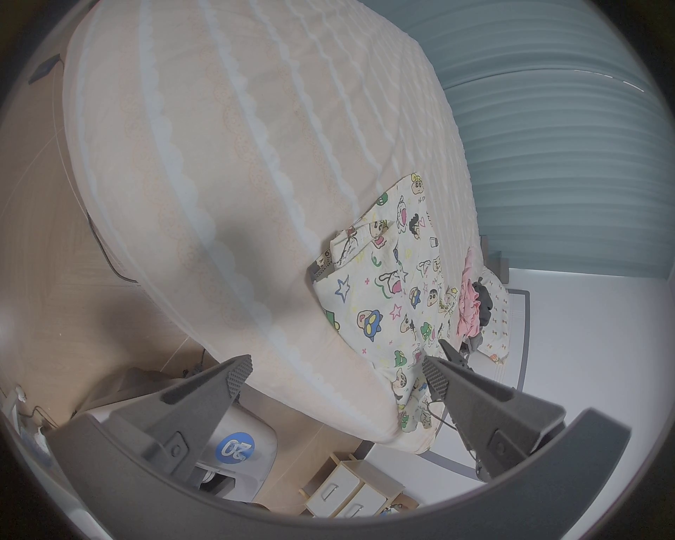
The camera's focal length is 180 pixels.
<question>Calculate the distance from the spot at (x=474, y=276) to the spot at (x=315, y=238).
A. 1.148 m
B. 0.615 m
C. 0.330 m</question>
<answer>A</answer>
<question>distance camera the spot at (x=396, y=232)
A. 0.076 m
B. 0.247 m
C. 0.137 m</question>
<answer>B</answer>
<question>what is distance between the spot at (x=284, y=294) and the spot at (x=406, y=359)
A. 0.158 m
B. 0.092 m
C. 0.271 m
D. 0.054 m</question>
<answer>C</answer>
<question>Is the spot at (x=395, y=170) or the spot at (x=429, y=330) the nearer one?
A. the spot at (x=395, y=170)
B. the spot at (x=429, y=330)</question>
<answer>A</answer>
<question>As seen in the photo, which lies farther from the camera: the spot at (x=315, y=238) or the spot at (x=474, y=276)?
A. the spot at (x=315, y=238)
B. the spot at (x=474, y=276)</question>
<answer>B</answer>
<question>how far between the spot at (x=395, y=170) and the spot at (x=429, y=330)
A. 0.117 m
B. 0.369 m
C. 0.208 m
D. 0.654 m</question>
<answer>B</answer>
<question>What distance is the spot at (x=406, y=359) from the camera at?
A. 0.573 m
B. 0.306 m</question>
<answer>B</answer>
